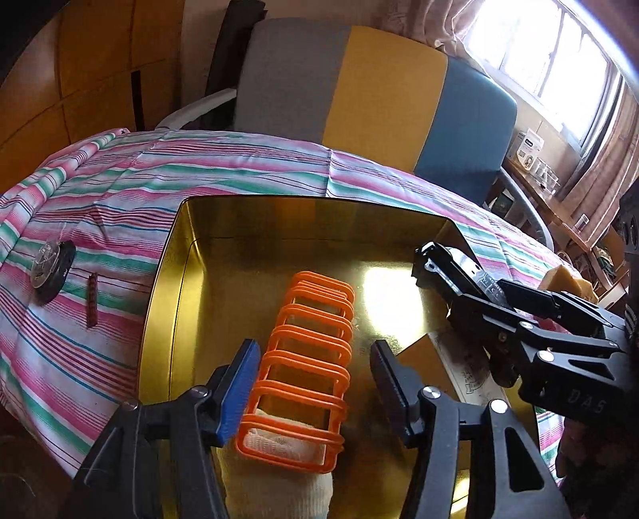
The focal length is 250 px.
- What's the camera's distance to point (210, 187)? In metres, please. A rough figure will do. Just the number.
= 0.27
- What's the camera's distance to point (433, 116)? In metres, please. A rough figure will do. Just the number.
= 0.67
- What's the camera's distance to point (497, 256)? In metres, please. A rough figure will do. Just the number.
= 0.31
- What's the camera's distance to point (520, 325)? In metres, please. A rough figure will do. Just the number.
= 0.08
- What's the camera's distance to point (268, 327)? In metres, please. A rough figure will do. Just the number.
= 0.18
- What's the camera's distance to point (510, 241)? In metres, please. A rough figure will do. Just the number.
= 0.36
